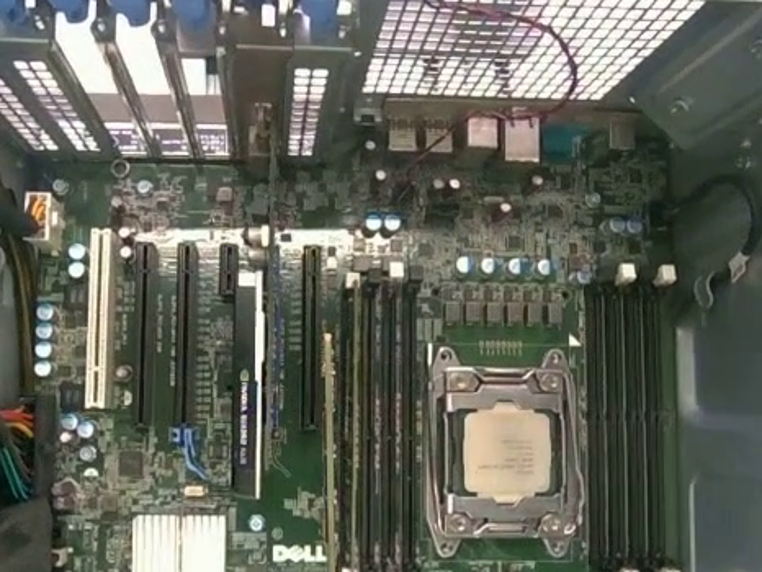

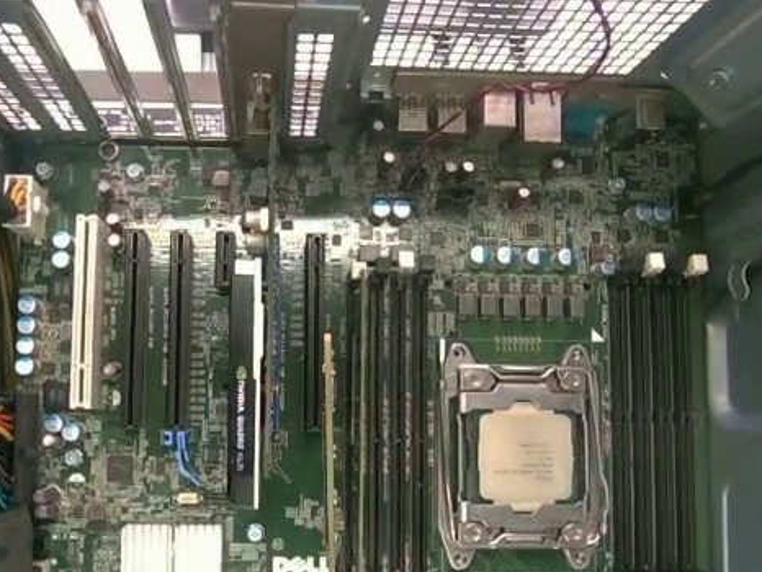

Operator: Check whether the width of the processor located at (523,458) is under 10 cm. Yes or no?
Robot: yes
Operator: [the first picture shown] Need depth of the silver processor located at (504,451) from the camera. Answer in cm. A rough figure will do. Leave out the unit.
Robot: 31
